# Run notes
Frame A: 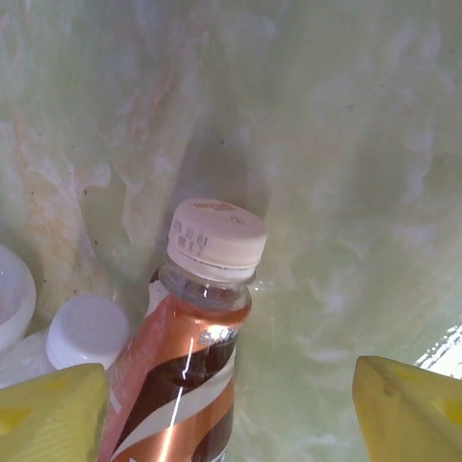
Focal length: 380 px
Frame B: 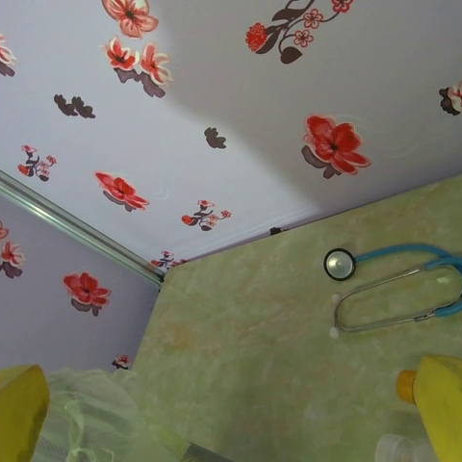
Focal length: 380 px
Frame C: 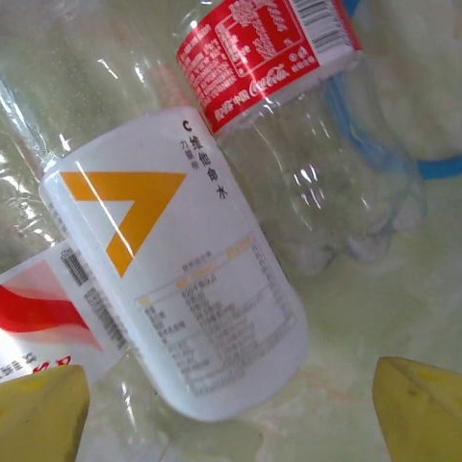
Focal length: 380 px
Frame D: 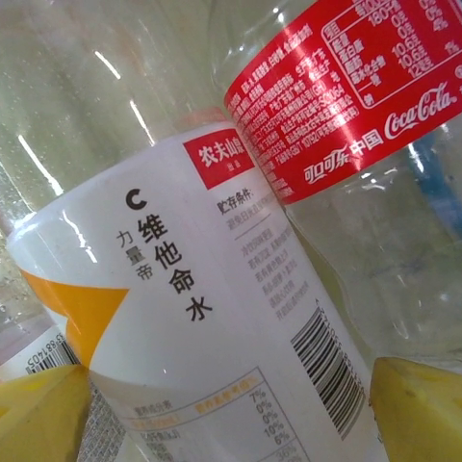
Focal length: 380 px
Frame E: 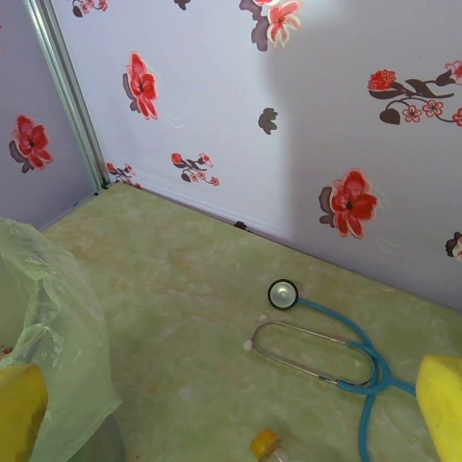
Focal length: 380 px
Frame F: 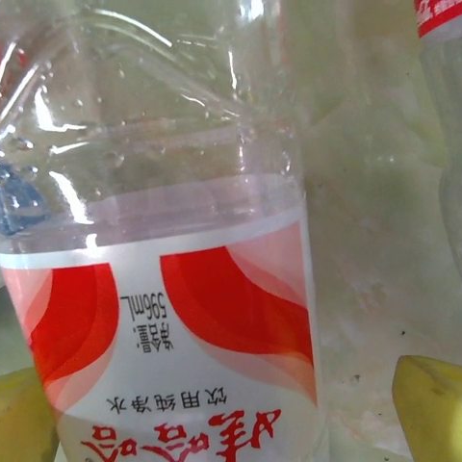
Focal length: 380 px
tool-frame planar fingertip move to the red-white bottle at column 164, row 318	1.1cm to the left, 3.4cm up
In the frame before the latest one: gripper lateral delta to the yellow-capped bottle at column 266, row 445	4.3cm to the right
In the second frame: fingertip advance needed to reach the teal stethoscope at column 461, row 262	28.9cm
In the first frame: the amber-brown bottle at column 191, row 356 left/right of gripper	left
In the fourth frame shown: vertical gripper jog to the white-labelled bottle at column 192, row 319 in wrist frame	2.5cm up
